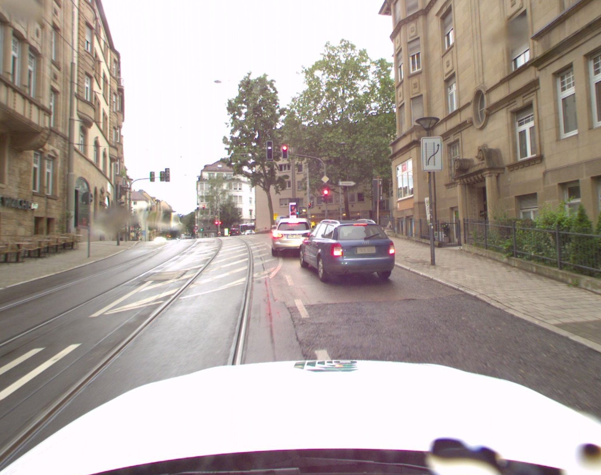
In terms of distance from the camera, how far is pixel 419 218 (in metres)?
20.5

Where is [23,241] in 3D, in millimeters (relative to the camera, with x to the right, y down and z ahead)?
(-11102, 118, 16202)

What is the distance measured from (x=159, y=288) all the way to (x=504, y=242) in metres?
9.44

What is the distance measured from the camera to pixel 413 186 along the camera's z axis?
2102cm

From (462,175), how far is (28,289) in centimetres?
1564

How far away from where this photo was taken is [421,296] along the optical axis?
24.8 feet

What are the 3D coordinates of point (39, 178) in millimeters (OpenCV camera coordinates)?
(-12855, -2943, 19744)

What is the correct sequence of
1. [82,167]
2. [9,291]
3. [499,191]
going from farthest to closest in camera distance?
[82,167] > [499,191] > [9,291]

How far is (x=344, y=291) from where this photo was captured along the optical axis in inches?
323

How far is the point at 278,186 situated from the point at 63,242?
135 feet

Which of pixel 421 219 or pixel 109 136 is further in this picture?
pixel 109 136

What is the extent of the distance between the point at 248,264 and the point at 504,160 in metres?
10.5

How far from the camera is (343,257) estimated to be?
8.58 m

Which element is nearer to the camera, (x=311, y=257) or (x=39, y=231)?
(x=311, y=257)

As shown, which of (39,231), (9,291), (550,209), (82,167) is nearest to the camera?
(550,209)

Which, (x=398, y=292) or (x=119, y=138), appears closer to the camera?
(x=398, y=292)

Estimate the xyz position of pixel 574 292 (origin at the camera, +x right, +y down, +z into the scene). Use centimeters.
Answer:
(512, 100, 701)

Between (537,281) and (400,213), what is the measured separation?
50.2ft

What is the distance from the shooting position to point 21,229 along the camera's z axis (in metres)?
17.7

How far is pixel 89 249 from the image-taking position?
2156cm

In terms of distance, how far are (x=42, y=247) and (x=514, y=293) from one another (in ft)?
57.9

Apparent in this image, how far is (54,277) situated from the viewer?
1222 cm

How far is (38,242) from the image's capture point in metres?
16.6
